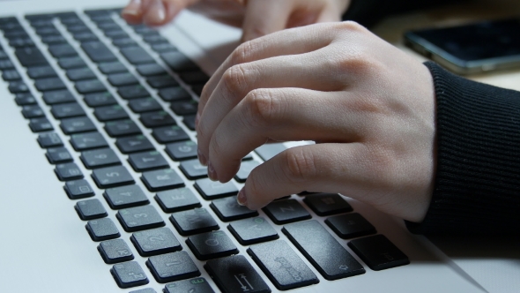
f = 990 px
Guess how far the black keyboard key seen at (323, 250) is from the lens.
Approx. 37.6 centimetres.
